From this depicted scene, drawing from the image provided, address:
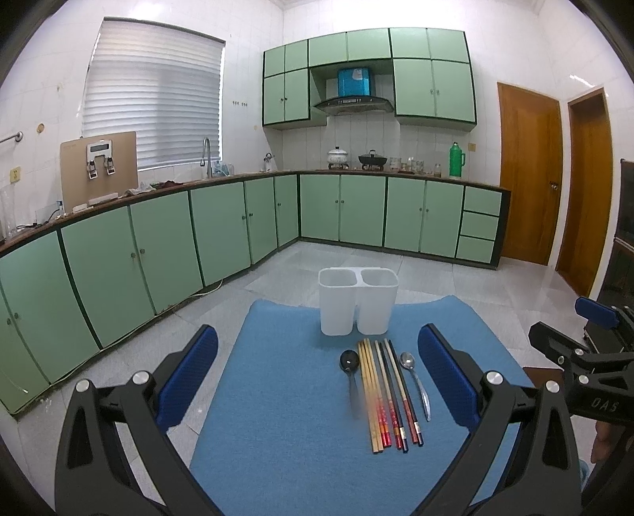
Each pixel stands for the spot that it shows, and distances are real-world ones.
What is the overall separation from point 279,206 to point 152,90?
166.0cm

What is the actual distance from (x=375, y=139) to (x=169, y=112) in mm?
2187

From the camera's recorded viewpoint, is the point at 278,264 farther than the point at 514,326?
Yes

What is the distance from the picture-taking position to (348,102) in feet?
6.769

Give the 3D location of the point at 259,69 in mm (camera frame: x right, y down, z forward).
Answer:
(-718, -2330, 2235)

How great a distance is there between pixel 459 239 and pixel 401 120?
1.337 m

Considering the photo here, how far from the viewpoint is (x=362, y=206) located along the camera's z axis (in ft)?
7.648

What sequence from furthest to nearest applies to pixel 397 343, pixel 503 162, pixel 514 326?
pixel 503 162, pixel 514 326, pixel 397 343

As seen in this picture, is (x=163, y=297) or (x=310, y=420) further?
(x=163, y=297)

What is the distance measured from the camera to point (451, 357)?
8.0cm

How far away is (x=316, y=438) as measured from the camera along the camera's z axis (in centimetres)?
26.9

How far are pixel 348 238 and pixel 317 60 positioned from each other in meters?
2.045

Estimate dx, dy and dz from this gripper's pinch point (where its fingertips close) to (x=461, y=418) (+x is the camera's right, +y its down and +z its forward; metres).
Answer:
(0.051, 0.021, -0.069)

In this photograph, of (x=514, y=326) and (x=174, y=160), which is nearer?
(x=514, y=326)

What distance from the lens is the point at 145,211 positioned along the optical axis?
1.087 m

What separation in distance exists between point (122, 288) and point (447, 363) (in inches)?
57.53

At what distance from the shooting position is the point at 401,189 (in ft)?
6.880

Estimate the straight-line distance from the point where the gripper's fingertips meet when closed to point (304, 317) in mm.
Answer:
431

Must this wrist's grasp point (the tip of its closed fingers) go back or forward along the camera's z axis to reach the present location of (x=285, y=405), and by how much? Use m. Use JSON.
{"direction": "forward", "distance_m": 0.192}

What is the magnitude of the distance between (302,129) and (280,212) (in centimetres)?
135.0

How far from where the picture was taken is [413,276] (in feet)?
6.150

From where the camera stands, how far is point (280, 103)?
7.798ft

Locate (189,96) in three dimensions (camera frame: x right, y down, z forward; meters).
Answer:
(-1.162, -1.472, 1.595)

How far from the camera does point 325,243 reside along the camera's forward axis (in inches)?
105.04

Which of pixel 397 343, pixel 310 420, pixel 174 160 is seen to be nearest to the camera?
pixel 310 420

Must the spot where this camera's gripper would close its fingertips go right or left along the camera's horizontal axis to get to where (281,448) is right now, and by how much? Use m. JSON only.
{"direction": "left", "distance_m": 0.049}

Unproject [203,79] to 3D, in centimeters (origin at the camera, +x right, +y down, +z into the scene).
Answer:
(-109.7, -172.4, 164.7)
